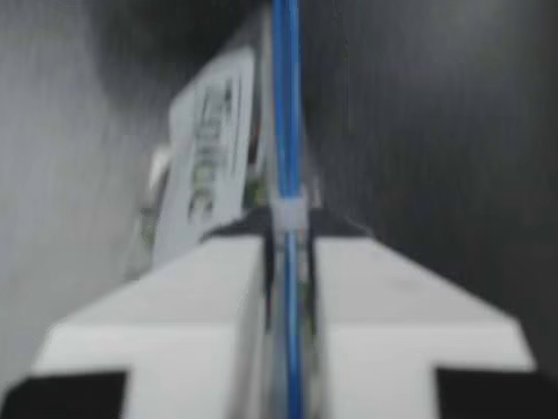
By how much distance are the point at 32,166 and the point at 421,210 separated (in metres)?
0.161

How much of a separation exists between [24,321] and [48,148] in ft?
0.225

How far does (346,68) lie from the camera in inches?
12.50

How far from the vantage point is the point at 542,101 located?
330mm

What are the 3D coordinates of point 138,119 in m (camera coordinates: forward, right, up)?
(0.297, -0.058, 0.037)

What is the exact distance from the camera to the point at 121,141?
294 mm

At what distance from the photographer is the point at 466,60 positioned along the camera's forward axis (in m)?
0.328

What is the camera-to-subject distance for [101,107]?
295 mm

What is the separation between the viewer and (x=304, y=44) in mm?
317

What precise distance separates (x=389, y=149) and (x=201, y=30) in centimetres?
9.6

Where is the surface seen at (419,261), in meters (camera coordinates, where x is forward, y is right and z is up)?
(0.305, 0.059, -0.022)

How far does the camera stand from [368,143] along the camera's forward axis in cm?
31.2

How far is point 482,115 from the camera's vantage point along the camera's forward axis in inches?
12.73

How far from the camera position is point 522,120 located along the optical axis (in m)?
0.326

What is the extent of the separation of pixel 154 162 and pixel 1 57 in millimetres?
76

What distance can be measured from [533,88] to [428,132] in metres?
0.057

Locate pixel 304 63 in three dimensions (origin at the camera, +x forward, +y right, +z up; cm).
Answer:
(31.5, 1.1, 6.4)

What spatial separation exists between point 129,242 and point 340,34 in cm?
13.0
